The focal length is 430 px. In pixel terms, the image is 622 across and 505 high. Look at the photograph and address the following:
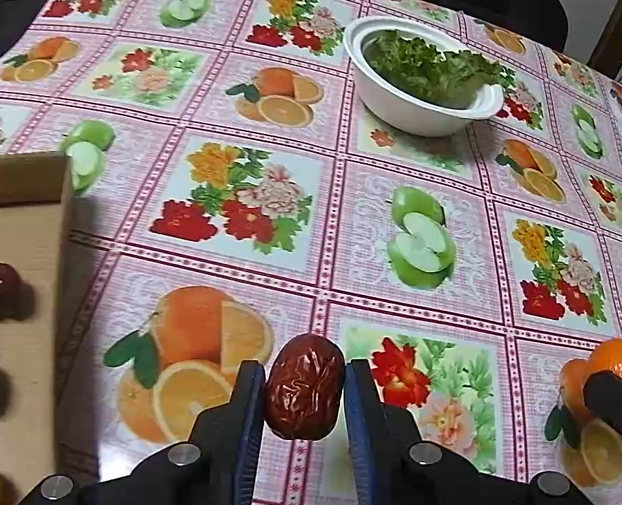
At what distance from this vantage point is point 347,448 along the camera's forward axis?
0.186 meters

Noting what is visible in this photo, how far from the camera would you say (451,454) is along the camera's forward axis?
0.248 ft

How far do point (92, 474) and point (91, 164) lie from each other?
0.202 m

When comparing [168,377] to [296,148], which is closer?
[168,377]

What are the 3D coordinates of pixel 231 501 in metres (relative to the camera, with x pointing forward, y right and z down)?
(0.067, -0.014, 0.045)

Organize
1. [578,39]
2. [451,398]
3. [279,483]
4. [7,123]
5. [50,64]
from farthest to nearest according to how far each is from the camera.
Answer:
1. [578,39]
2. [50,64]
3. [7,123]
4. [451,398]
5. [279,483]

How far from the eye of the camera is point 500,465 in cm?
18.9

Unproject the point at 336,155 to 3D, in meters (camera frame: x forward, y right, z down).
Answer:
(0.310, 0.019, -0.072)

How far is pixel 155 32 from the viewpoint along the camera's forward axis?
0.367m

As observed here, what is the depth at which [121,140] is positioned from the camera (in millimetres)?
281

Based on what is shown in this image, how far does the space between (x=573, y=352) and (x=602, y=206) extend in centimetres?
19.9

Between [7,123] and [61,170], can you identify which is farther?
[7,123]

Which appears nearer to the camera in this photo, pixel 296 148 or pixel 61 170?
pixel 61 170

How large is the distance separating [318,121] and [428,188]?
0.103 m

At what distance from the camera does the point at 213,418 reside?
0.090 m

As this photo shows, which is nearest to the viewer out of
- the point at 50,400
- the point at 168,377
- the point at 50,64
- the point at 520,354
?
the point at 50,400

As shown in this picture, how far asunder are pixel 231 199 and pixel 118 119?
0.122 metres

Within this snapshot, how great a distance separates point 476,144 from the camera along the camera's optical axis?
0.367 meters

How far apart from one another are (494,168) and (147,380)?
0.317 metres

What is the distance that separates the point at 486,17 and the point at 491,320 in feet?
4.506

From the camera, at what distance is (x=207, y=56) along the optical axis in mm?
362

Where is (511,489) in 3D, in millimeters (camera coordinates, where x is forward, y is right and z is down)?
(68, 40, 46)

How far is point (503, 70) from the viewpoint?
1.425 feet
